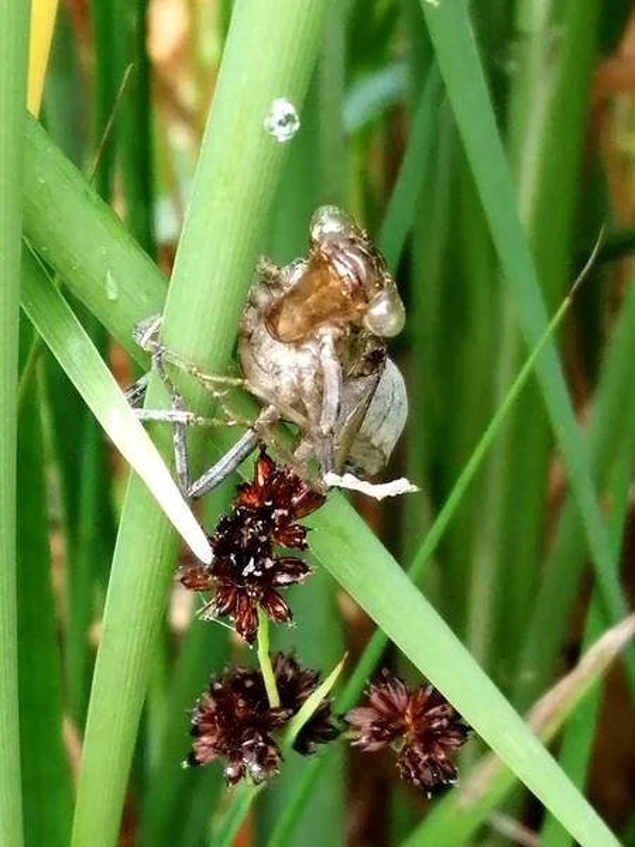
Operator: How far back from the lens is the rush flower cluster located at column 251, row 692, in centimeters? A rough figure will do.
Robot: ~10 cm
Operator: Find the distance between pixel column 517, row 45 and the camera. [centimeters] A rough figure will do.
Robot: ~14 cm
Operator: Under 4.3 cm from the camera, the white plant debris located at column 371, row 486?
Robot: no
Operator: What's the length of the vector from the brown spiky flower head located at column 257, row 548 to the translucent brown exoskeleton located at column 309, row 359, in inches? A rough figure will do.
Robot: ~1 in
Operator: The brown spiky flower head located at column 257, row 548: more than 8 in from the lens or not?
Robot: no
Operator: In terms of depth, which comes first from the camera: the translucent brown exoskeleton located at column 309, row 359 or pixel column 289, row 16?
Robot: pixel column 289, row 16
